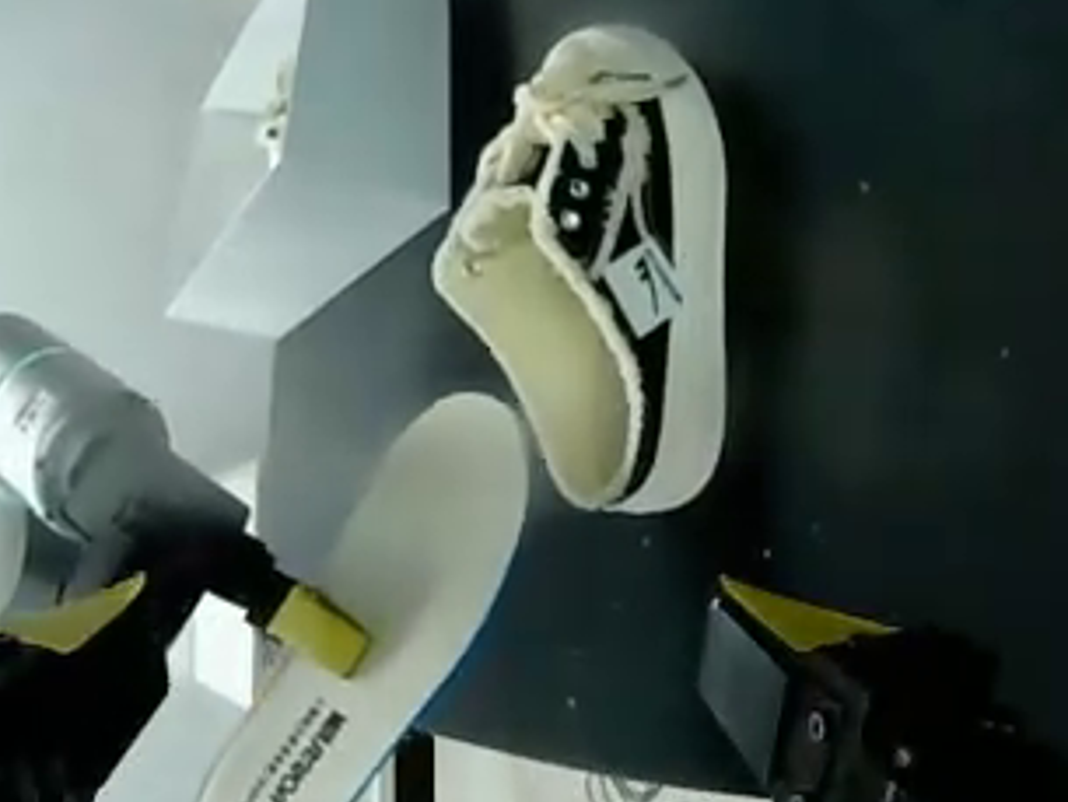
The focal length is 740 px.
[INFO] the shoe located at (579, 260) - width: 5 inches
